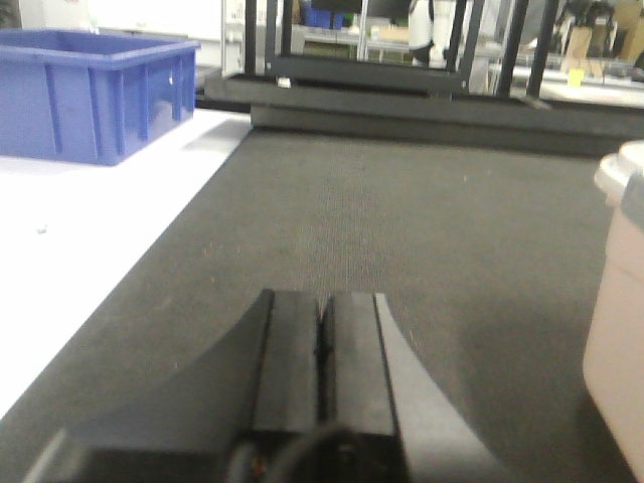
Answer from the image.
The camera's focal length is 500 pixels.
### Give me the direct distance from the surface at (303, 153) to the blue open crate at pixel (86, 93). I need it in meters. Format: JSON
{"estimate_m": 0.342}

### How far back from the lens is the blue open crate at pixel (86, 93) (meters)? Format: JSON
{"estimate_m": 0.711}

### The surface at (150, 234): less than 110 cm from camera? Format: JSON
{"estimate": true}

